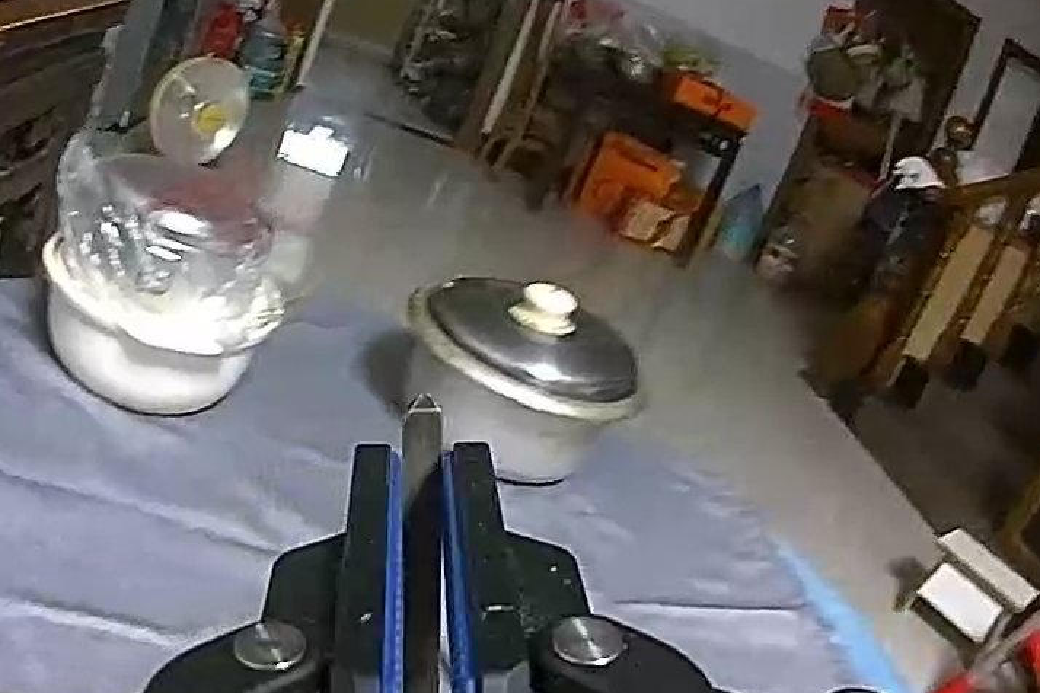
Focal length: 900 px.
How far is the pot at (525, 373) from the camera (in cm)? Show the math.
Real size ≈ 18.5 cm
Edges: (439, 284), (590, 446)
Size in pixels = sqrt((590 - 439)^2 + (446 - 284)^2) = 221 px
Depth = focal length * real size / size in pixels = 900 * 18.5 / 221 = 75.3 cm
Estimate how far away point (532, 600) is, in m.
0.09
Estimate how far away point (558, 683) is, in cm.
7.5
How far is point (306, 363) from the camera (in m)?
0.79
